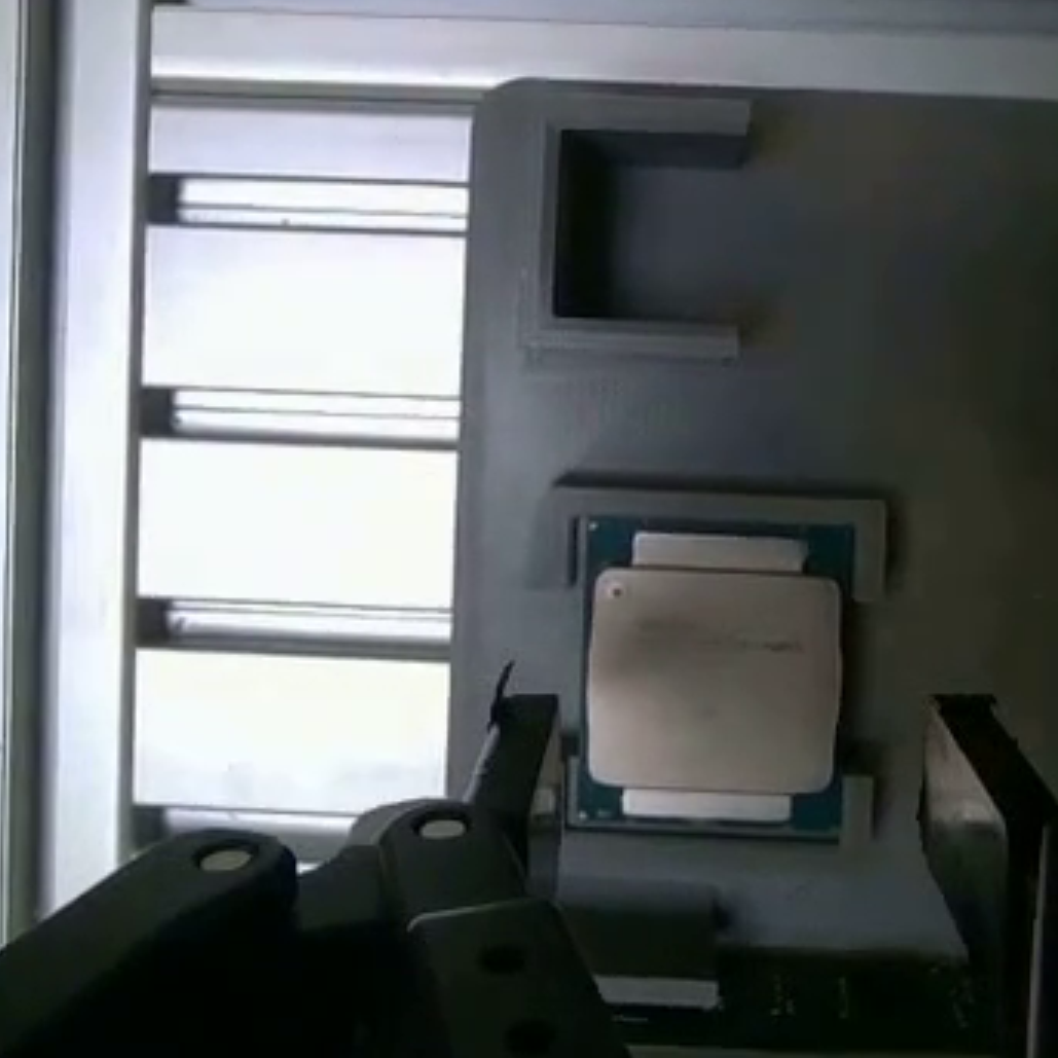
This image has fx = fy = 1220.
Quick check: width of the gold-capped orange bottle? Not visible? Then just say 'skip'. skip
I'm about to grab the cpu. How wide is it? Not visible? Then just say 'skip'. About 1.7 inches.
